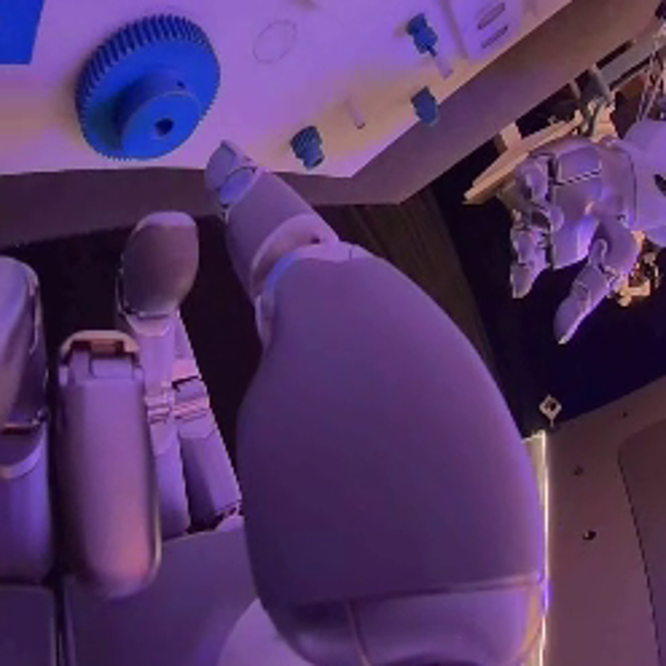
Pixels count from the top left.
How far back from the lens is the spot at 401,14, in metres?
Roughly 0.177 metres.

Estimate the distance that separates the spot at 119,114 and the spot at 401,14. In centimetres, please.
Roughly 16.1 centimetres.

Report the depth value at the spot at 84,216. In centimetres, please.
I'd say 17.5 centimetres.

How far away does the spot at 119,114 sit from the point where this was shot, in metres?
Roughly 0.104 metres.

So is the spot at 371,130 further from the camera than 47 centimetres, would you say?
No

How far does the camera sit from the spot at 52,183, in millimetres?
It's about 132 millimetres away.

